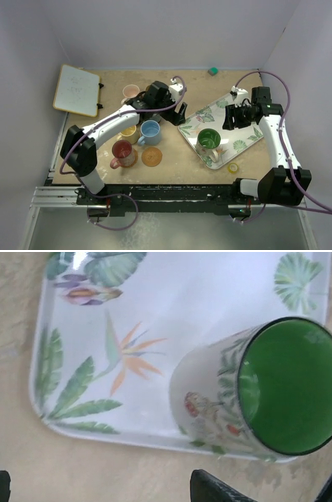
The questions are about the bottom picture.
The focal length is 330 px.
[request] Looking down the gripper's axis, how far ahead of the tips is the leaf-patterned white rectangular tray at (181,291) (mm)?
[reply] 240
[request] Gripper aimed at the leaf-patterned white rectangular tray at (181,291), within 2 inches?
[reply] No.
